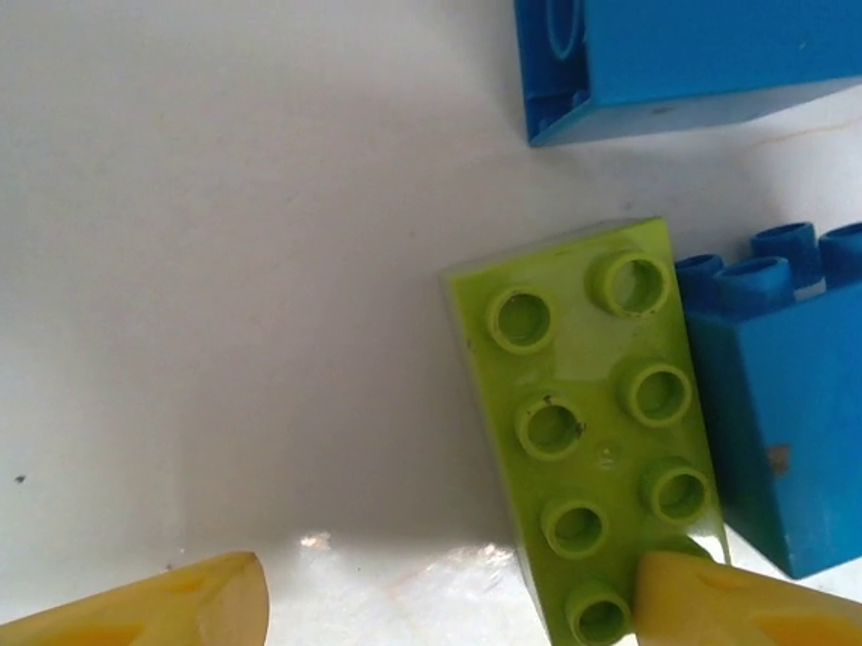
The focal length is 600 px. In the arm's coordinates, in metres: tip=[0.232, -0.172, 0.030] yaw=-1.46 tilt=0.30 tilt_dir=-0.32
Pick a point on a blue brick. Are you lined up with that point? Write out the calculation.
Blue brick: at (809, 381)
Going straight down, the gripper lands at: (437, 533)
Gap right in the picture ≈ 0.046 m
Gap up in the picture ≈ 0.033 m
Picture right, in the arm's axes = (cos(yaw), sin(yaw)) = (cos(-1.46), sin(-1.46)) = (0.111, -0.994)
Picture up, in the arm's axes = (-sin(yaw), cos(yaw)) = (0.994, 0.111)
Move = gap right * picture right + gap up * picture up = 0.046 * (0.111, -0.994) + 0.033 * (0.994, 0.111) = (0.038, -0.042) m
Goal = tip + move = (0.232, -0.172) + (0.038, -0.042) = (0.270, -0.214) m
Distance to move = sqrt(0.038^2 + (-0.042)^2) = 0.057 m
Lined up (within 0.02 m)? 0.057 >= 0.02, so no
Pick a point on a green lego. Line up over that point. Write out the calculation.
Green lego: at (571, 325)
Going straight down, the gripper lands at: (437, 533)
Gap right in the picture ≈ 0.018 m
Gap up in the picture ≈ 0.040 m
Picture right, in the arm's axes = (cos(yaw), sin(yaw)) = (cos(-1.46), sin(-1.46)) = (0.111, -0.994)
Picture up, in the arm's axes = (-sin(yaw), cos(yaw)) = (0.994, 0.111)
Move = gap right * picture right + gap up * picture up = 0.018 * (0.111, -0.994) + 0.040 * (0.994, 0.111) = (0.042, -0.013) m
Goal = tip + move = (0.232, -0.172) + (0.042, -0.013) = (0.274, -0.185) m
Distance to move = sqrt(0.042^2 + (-0.013)^2) = 0.044 m
Lined up before moving (within 0.02 m)? 0.044 >= 0.02, so no
